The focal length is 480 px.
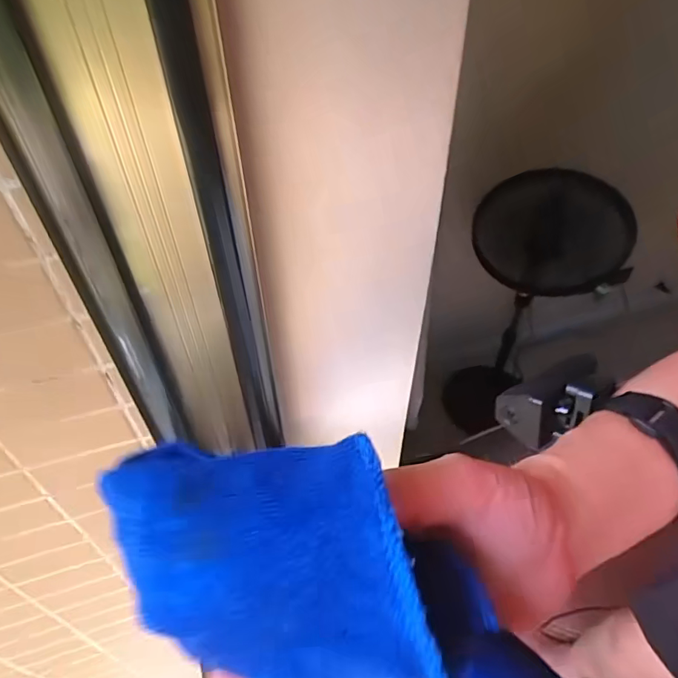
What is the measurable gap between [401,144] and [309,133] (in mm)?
114

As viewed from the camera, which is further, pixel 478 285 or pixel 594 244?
pixel 478 285

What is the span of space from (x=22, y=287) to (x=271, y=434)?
23.3 cm

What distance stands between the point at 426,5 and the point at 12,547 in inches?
25.24

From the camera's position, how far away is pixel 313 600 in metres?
0.110

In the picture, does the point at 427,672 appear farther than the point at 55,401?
No

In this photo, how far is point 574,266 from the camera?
1.465 m

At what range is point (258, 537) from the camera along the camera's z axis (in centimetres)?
11.4

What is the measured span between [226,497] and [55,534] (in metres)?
0.512

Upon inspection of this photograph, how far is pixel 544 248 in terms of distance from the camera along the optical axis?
1.408 metres

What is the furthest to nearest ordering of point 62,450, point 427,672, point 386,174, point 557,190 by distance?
point 557,190, point 386,174, point 62,450, point 427,672

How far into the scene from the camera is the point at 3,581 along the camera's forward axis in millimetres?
549

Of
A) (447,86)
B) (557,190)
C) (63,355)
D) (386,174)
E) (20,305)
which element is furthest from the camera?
(557,190)

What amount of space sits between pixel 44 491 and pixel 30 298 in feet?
0.765

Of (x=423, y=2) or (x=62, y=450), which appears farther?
(x=62, y=450)

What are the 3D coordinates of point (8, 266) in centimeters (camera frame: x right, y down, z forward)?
(-20.6, -4.6, 30.0)

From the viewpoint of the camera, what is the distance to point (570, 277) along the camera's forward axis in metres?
1.511

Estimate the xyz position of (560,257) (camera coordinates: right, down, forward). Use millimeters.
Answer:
(661, -243, 1432)

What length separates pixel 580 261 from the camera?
145.6 cm

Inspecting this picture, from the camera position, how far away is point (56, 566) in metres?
0.560

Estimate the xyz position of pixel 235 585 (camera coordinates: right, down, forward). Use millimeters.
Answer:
(-24, 56, 110)

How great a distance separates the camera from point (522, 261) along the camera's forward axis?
1.428 m

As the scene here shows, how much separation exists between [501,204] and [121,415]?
1181 mm
